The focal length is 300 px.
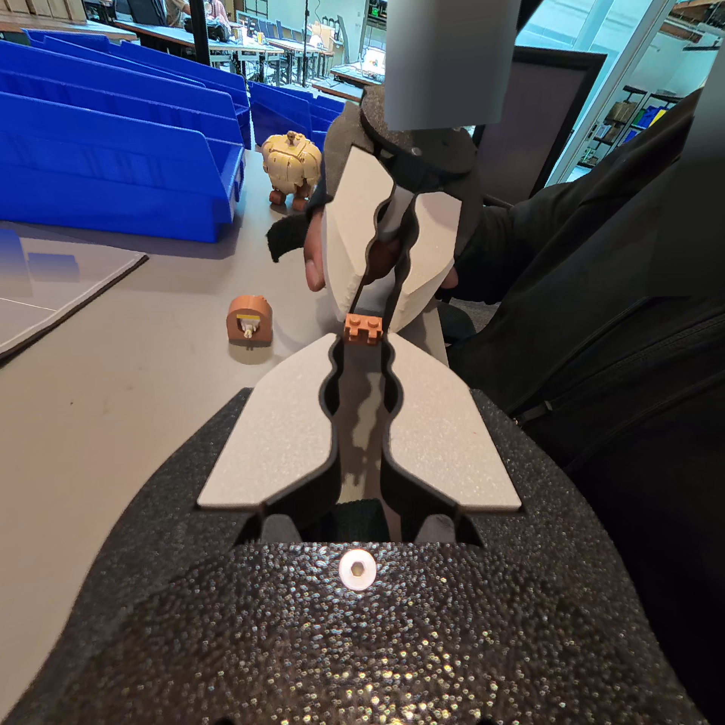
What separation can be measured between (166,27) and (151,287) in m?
5.20

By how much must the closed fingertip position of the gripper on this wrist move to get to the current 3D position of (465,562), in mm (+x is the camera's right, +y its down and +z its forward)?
(17, 44, -93)

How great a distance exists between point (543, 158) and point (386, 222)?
0.77 meters

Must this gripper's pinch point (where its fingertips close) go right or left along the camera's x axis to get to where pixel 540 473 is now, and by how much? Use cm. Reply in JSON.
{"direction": "right", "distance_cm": 4.1}

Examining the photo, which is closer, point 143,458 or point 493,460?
point 493,460

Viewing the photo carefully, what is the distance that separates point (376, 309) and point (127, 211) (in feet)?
0.83

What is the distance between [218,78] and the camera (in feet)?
2.16

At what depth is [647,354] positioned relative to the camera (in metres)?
0.18

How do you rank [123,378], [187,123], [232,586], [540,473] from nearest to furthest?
[232,586] → [540,473] → [123,378] → [187,123]

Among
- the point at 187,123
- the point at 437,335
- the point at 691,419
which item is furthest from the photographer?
the point at 187,123

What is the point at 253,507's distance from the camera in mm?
62

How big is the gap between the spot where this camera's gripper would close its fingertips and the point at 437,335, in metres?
0.17

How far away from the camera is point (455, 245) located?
0.530 feet

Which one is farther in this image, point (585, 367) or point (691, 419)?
point (585, 367)

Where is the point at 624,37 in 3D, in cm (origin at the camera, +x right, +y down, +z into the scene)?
(238.3, -295.4, 276.9)

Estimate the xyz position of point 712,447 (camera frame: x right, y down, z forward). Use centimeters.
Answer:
(17.3, 4.2, 15.0)

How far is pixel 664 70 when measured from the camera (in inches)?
158.78

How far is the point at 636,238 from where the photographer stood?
22.9 cm

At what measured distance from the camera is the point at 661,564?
0.517ft

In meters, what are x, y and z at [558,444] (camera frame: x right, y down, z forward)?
(0.138, 0.058, 0.214)

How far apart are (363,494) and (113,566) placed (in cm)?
13.7

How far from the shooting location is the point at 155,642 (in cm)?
4.1

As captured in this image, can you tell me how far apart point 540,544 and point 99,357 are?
255 millimetres

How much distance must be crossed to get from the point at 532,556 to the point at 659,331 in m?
0.21

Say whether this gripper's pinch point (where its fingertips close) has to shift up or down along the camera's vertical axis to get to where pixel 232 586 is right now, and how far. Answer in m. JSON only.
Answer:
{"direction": "down", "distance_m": 0.045}

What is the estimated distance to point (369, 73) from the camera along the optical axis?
13.174ft

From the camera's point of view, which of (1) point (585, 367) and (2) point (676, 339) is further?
(1) point (585, 367)
